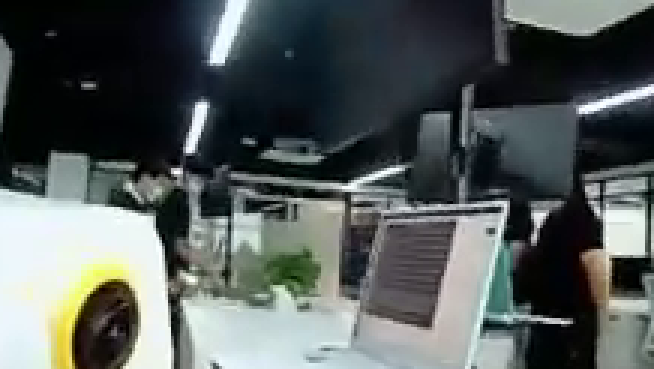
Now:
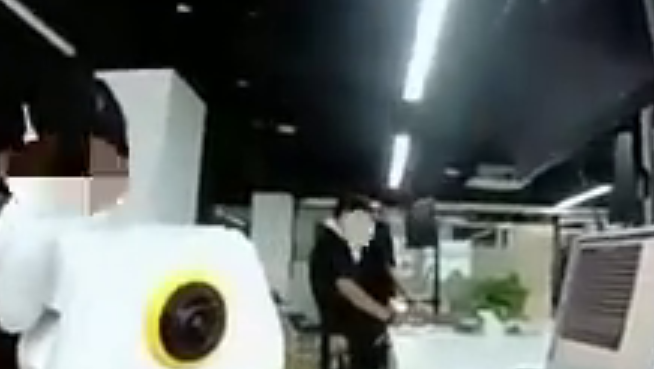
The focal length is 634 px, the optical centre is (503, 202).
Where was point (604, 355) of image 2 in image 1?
[415, 334]
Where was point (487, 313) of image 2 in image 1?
[279, 288]
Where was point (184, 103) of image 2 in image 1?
out of view
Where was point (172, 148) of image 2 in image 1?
out of view
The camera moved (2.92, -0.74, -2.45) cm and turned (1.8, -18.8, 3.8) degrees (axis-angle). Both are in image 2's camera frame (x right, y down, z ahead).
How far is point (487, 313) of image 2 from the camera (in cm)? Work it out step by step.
Same point in image 1: (279, 288)
Lens distortion: too large to triangulate
Depth ≈ 338.3 cm
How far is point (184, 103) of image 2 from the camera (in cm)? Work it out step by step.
Same point in image 1: out of view, so can't triangulate
Depth ≈ 464.7 cm
